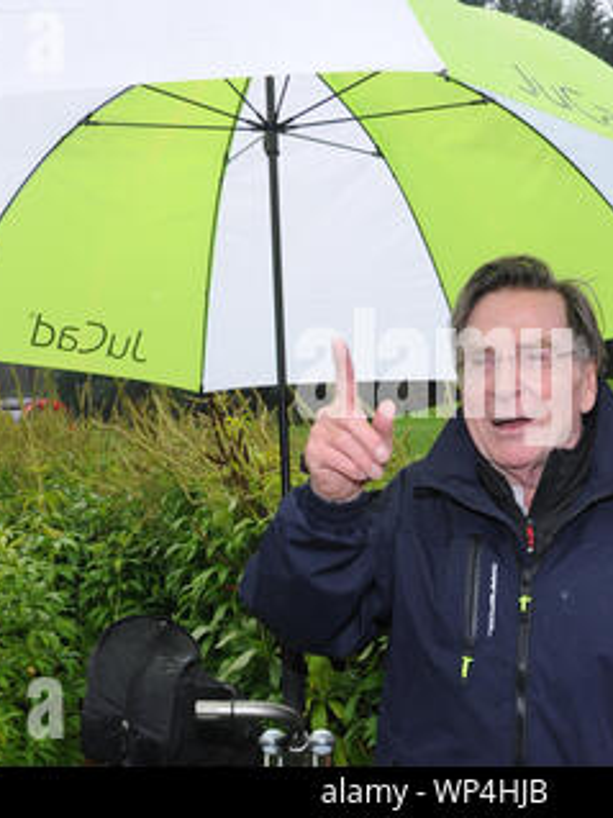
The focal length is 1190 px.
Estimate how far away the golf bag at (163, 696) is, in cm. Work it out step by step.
Opposite edges: (79, 726), (255, 726)
Real span ~ 29.5 cm
Span in the image = 255 - 79 = 176 px
Depth = focal length * real span / span in the image = 1190 * 29.5 / 176 = 199.5 cm
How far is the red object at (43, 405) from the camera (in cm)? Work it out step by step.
Opposite edges: (22, 407), (63, 404)
Real span ~ 23.9 cm
Span in the image = sqrt((63 - 22)**2 + (407 - 404)**2) = 41 px
Depth = focal length * real span / span in the image = 1190 * 23.9 / 41 = 693.7 cm
